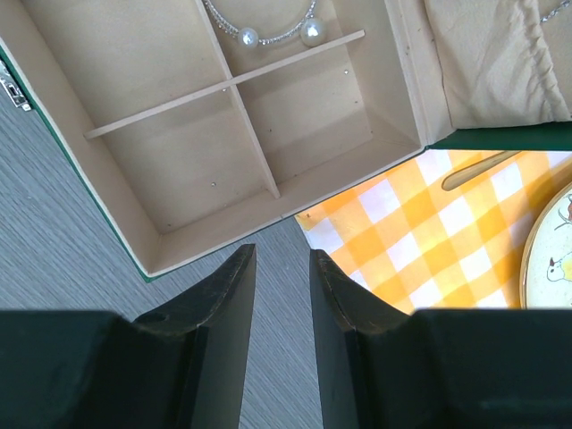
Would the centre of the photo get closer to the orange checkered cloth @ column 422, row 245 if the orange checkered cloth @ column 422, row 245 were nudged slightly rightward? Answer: no
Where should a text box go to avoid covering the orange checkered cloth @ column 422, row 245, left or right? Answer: left
